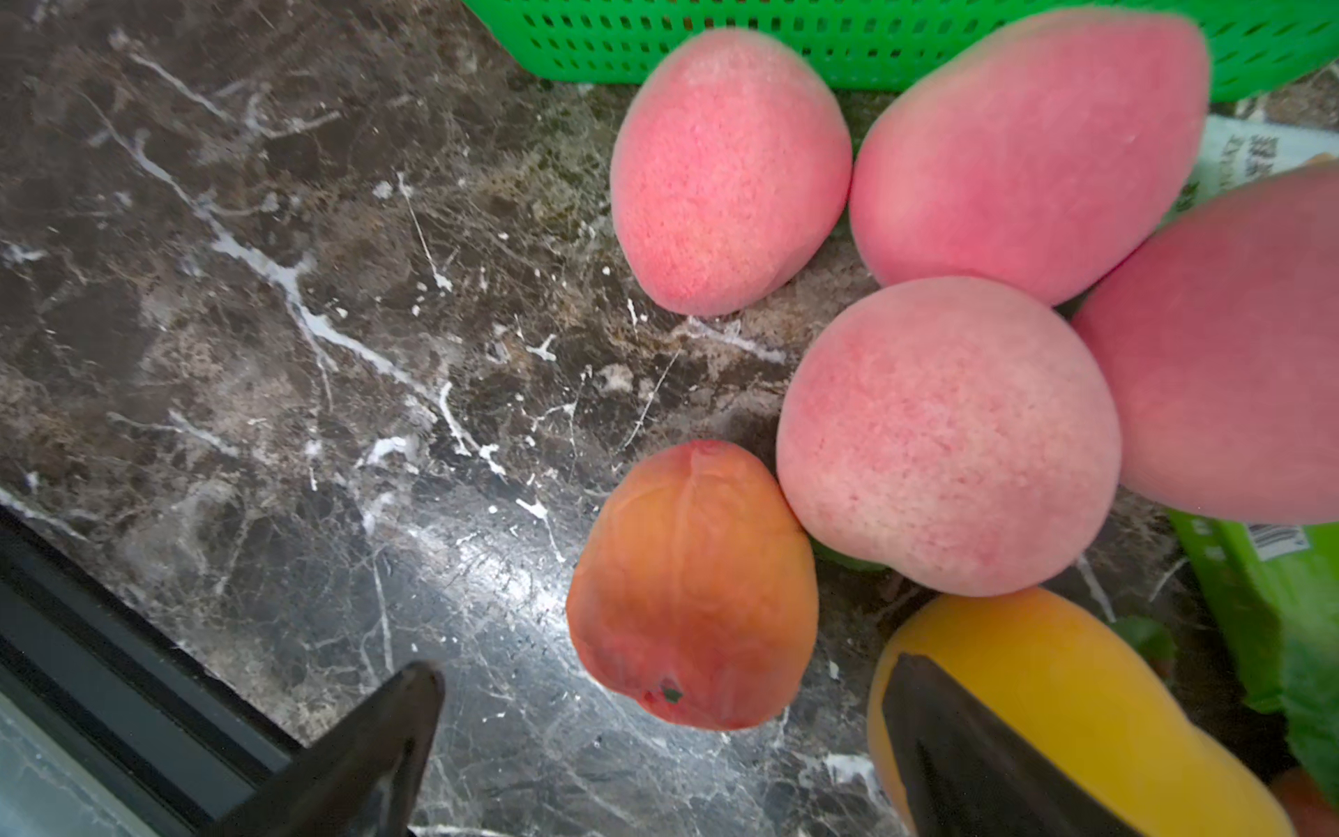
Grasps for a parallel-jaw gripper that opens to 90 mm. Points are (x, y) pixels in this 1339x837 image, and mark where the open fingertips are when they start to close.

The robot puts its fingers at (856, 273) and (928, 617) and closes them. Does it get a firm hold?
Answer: Yes

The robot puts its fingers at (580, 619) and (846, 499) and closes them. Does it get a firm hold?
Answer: No

